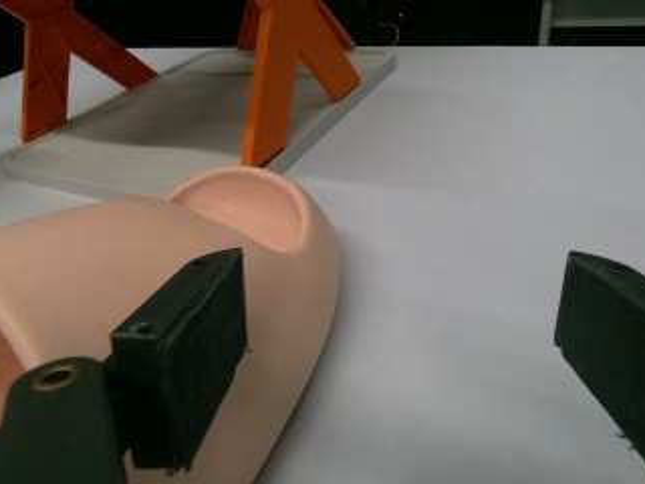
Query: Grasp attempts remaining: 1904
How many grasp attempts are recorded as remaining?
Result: 1904 grasp attempts
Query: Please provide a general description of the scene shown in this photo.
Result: A smooth, pinkish-beige object resembling a slip-on shoe rests on a white surface, partly behind one of the gripper's dark jaws. Behind it is a pale, flat base with orange angled supports standing on it. The background beyond the surface is mostly dark.
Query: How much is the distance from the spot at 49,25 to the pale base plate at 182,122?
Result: 13.2 centimetres
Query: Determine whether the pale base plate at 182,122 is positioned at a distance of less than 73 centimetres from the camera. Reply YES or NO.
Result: YES
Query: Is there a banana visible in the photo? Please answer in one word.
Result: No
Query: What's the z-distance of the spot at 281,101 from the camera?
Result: 26.5 centimetres
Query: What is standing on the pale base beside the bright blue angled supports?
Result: The angled supports are orange, not blue.
